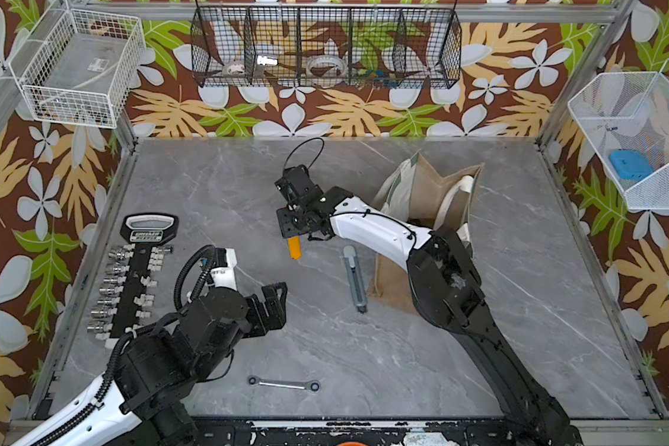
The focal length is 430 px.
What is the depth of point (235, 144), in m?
1.23
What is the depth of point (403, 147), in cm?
121.8
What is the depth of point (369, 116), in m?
1.21
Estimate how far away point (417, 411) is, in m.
0.80
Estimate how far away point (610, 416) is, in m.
0.80
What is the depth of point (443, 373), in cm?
84.2
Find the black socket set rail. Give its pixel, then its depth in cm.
(124, 290), 93.0 cm
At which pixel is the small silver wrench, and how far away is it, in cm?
(311, 385), 82.1 cm
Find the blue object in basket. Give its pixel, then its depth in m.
(628, 164), 0.824 m
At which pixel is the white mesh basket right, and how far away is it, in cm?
(664, 146), 83.1 cm
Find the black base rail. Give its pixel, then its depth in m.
(256, 444), 0.761 m
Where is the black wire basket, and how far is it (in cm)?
(359, 40), 98.2 cm
